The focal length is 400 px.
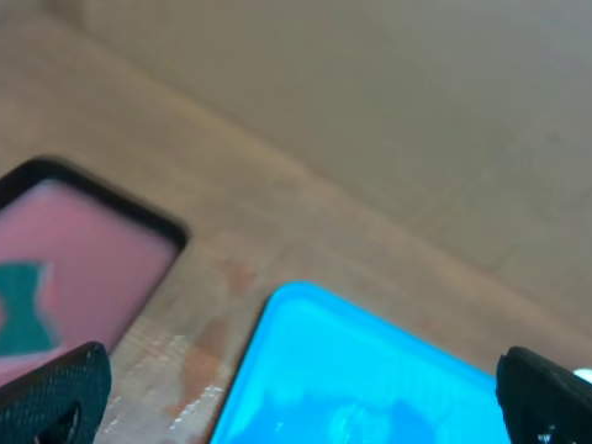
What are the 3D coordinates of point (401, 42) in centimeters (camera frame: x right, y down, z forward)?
(14.0, -23.8, 52.7)

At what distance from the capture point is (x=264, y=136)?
674 mm

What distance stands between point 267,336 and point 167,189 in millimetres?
229

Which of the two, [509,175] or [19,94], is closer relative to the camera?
[19,94]

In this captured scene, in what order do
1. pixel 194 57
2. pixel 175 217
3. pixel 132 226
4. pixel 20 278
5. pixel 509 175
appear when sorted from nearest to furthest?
pixel 20 278 → pixel 132 226 → pixel 175 217 → pixel 509 175 → pixel 194 57

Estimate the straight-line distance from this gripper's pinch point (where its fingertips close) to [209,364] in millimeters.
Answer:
331

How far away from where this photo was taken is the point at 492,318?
616 millimetres

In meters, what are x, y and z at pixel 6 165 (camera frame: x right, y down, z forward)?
(-0.320, -0.062, 0.447)

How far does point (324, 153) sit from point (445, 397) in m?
0.396

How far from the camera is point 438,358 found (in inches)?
19.89

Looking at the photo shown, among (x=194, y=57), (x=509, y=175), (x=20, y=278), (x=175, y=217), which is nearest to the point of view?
(x=20, y=278)

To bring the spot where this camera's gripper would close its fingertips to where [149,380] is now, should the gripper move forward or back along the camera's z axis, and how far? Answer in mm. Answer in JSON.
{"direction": "forward", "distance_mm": 270}

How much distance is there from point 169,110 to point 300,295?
359mm

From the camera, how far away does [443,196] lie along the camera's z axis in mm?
640

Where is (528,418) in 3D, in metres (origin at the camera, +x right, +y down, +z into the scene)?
(0.049, 0.041, 0.082)

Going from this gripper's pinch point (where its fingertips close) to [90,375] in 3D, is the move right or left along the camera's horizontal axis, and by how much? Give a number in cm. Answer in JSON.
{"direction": "left", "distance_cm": 4.6}

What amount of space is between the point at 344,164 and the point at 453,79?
0.682 feet

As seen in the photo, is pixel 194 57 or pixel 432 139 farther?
pixel 194 57

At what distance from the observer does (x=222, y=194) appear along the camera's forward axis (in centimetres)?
55.4

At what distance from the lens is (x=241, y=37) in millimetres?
591

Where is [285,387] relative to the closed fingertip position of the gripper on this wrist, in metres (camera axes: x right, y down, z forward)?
(-0.012, 0.135, 0.313)

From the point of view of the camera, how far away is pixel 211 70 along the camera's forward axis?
2.096 feet

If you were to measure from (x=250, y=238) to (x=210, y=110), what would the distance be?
26.5 centimetres

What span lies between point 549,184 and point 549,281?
0.194 meters

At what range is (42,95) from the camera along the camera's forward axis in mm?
536

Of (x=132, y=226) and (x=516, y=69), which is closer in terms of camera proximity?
(x=132, y=226)

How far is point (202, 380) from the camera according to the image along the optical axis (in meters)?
0.384
